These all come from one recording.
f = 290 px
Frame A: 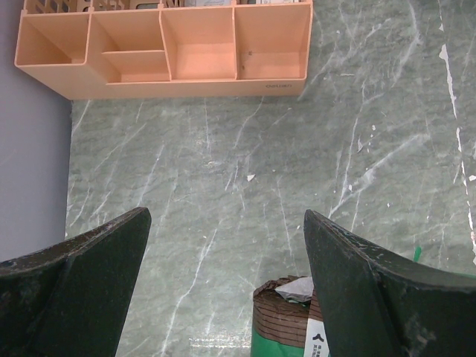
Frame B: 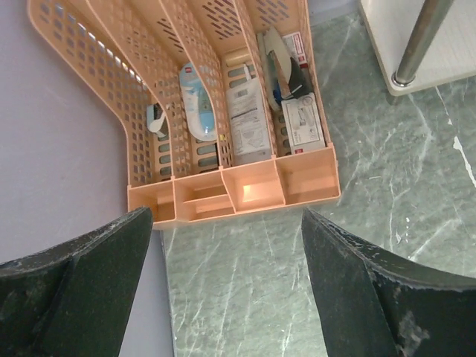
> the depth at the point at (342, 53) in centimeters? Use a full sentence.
From the viewpoint of this photo, the point at (342, 53) is 51.4 cm away.
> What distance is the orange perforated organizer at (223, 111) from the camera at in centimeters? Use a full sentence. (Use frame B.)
The depth of the orange perforated organizer at (223, 111) is 51.5 cm.
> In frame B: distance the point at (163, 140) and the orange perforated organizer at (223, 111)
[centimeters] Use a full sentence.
The distance of the point at (163, 140) from the orange perforated organizer at (223, 111) is about 14.2 cm.
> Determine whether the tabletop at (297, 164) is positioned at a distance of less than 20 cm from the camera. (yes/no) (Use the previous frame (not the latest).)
No.
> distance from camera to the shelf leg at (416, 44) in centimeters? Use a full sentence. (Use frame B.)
The camera sees the shelf leg at (416, 44) at a depth of 33.3 cm.
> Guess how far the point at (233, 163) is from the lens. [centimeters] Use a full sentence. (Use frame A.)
Looking through the camera, the point at (233, 163) is about 37.4 cm away.
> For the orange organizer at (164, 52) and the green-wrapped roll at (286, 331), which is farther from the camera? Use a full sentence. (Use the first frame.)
Of the orange organizer at (164, 52) and the green-wrapped roll at (286, 331), the one with the larger depth is the orange organizer.
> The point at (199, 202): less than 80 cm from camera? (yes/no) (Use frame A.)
Yes.
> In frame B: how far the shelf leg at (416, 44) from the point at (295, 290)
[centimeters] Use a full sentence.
Measured in 3D, the distance from the shelf leg at (416, 44) to the point at (295, 290) is 37.0 cm.
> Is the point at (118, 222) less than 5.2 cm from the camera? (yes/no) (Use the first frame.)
No.
